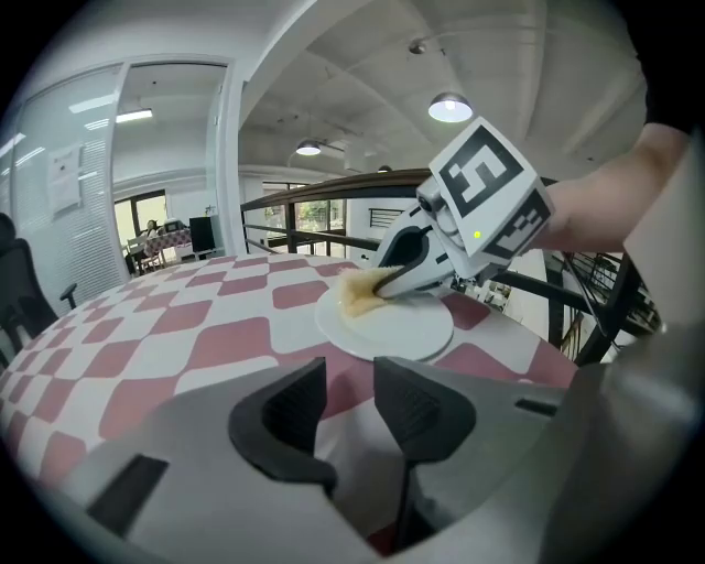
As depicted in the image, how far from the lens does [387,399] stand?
0.082 meters

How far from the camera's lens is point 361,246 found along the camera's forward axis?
599mm

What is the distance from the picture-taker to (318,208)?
5532mm

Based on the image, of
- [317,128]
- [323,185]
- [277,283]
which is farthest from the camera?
[317,128]

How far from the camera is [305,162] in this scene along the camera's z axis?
13.792ft

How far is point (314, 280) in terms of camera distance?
284mm

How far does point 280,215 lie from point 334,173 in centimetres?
217.9

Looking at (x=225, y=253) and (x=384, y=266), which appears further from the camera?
(x=225, y=253)

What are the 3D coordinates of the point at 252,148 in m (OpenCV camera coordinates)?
(-2.410, -3.244, 3.165)

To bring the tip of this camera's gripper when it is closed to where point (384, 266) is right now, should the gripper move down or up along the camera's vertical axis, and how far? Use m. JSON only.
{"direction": "up", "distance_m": 0.069}

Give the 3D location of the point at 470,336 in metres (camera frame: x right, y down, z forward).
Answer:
(0.132, 0.064, 0.153)

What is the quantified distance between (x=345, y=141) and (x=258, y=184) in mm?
2569

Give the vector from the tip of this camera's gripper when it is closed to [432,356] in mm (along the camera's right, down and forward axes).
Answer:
(66, 17, 23)

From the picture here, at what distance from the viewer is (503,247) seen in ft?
0.314

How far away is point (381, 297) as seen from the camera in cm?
20.7

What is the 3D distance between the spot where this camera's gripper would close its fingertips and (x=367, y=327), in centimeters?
6.0

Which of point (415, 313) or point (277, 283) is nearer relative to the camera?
point (415, 313)

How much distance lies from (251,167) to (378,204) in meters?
4.591

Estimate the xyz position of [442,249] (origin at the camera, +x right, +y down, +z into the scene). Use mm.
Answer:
(88, -27, 146)

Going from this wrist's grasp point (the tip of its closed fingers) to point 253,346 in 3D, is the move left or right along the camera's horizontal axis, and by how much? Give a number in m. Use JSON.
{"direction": "left", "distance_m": 0.101}

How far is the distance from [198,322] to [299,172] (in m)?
5.078

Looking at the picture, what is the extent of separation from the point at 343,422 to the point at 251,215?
5117 mm

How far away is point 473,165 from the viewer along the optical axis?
88 mm

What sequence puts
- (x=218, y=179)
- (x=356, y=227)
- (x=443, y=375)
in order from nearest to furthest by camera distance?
1. (x=443, y=375)
2. (x=218, y=179)
3. (x=356, y=227)

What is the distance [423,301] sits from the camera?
20.9 cm

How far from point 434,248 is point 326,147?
4675 mm

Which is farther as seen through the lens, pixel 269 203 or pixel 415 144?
pixel 415 144
